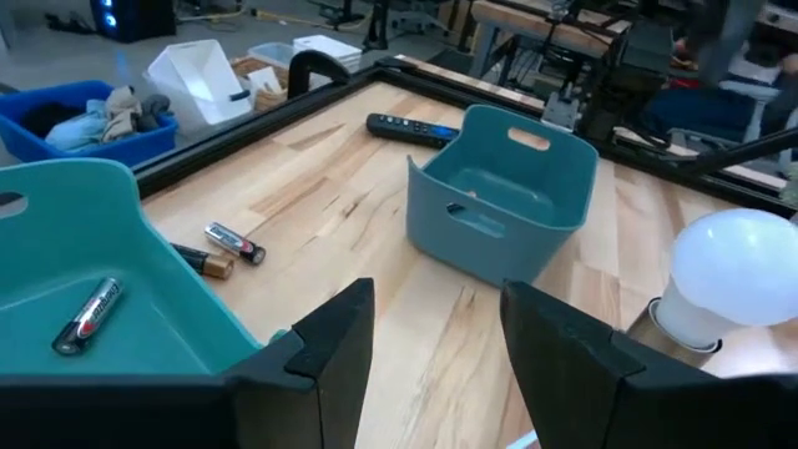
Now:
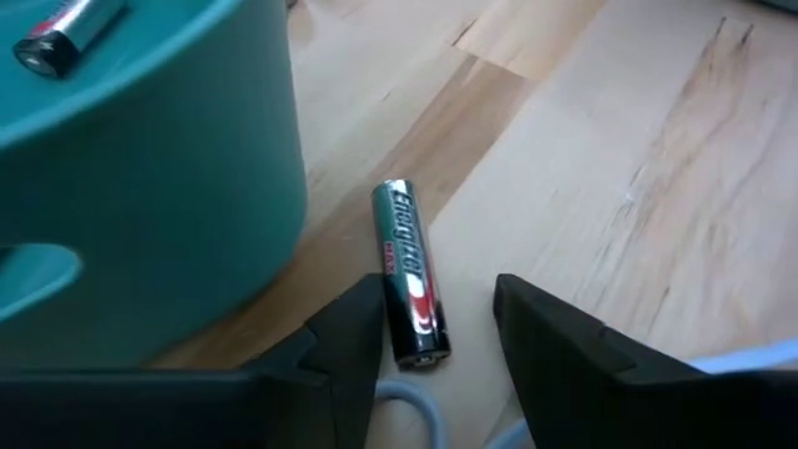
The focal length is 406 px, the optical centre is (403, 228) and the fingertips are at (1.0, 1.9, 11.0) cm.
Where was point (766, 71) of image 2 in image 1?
[481, 318]
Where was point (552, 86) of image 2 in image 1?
[389, 315]
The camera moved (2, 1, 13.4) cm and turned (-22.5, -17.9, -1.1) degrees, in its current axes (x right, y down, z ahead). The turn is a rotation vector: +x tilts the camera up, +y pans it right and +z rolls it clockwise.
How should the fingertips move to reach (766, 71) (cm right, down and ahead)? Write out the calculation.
Same point in image 1: (481, 318)
Lens distortion: small
Without the rotation = (481, 318) rotated by (22.5, 17.9, 1.1) degrees = (625, 159)
Shift in x = 625 - 766 = -141 px
Pixels from centre = 625 - 403 = 222 px
Depth = (focal length · move right - pixels from centre · move ahead) / shift = (406 · 2 - 222 · 13.4) / (-141) = (812 - 2974.8) / (-141) = -2162.8 / (-141) = 15.3 cm
Right of the camera ≈ 13.9 cm
Down from the camera ≈ -6.0 cm
Offset = (right, down, depth) - fingertips = (13.9, -6.0, 15.3) - (1.0, 1.9, 11.0) = (12.9, -7.9, 4.3) cm
Between the fingers? no
